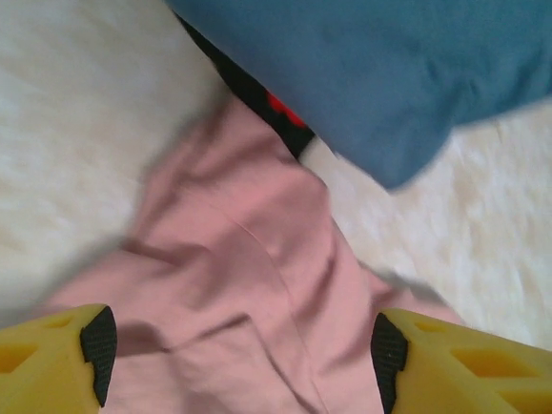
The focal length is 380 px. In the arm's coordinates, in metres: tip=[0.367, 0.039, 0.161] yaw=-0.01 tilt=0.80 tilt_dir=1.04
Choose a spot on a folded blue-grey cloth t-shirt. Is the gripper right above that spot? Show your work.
Folded blue-grey cloth t-shirt: pixel (371, 42)
Where the gripper would land: (134, 295)
Gap right in the picture ≈ 0.096 m
Gap up in the picture ≈ 0.133 m
Picture right, in the arm's axes = (cos(yaw), sin(yaw)) = (cos(-0.01), sin(-0.01)) = (1.000, -0.010)
Picture up, in the arm's axes = (-sin(yaw), cos(yaw)) = (0.010, 1.000)
Move = gap right · picture right + gap up · picture up = 0.096 · (1.000, -0.010) + 0.133 · (0.010, 1.000) = (0.097, 0.132) m
Goal = tip + move = (0.367, 0.039) + (0.097, 0.132) = (0.464, 0.171) m
Distance to move = √(0.097² + 0.132²) = 0.164 m
Lined up (within 0.02 m)? 0.164 ≥ 0.02, so no
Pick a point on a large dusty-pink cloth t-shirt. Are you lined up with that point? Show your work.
Large dusty-pink cloth t-shirt: pixel (247, 290)
Where the gripper would land: (134, 295)
Gap right in the picture ≈ 0.066 m
Gap up in the picture ≈ 0.003 m
Picture right, in the arm's axes = (cos(yaw), sin(yaw)) = (cos(-0.01), sin(-0.01)) = (1.000, -0.010)
Picture up, in the arm's axes = (-sin(yaw), cos(yaw)) = (0.010, 1.000)
Move = gap right · picture right + gap up · picture up = 0.066 · (1.000, -0.010) + 0.003 · (0.010, 1.000) = (0.066, 0.002) m
Goal = tip + move = (0.367, 0.039) + (0.066, 0.002) = (0.433, 0.041) m
Distance to move = √(0.066² + 0.002²) = 0.066 m
Lined up (within 0.02 m)? 0.066 ≥ 0.02, so no
